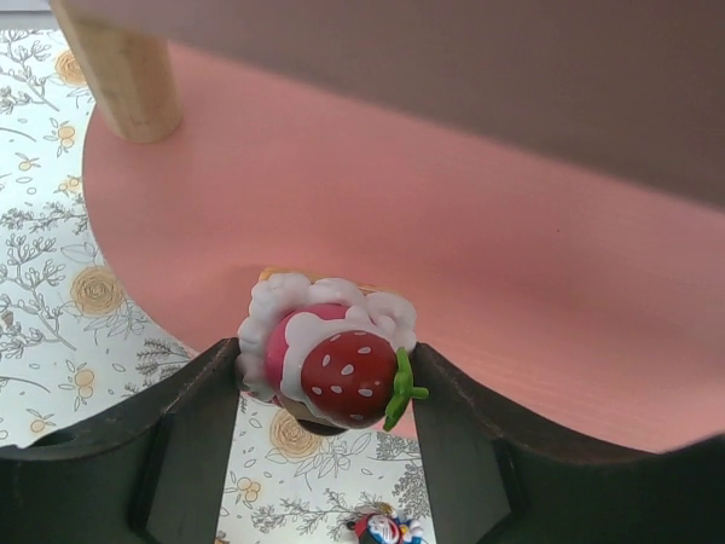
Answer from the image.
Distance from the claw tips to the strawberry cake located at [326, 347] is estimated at 27 mm.
